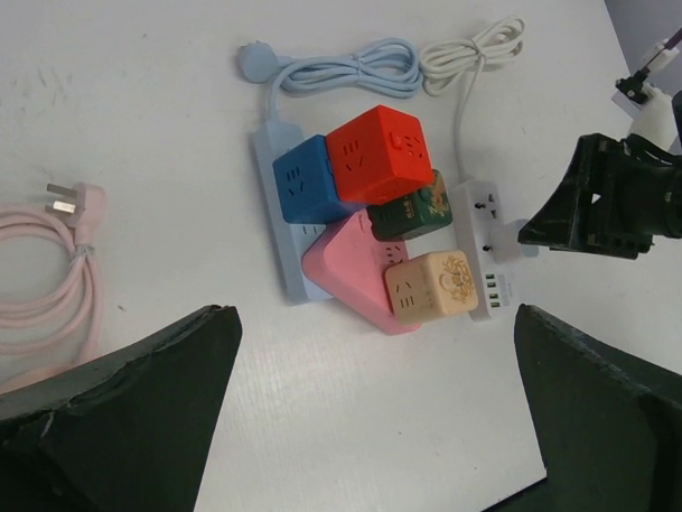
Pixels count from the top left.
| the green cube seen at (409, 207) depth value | 43.0 cm |
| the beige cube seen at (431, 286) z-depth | 41.0 cm |
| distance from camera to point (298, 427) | 44.3 cm |
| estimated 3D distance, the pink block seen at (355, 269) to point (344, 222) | 4.5 cm |
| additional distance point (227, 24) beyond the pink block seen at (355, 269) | 7.2 cm |
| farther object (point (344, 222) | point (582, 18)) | point (582, 18) |
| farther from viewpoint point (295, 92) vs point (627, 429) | point (295, 92) |
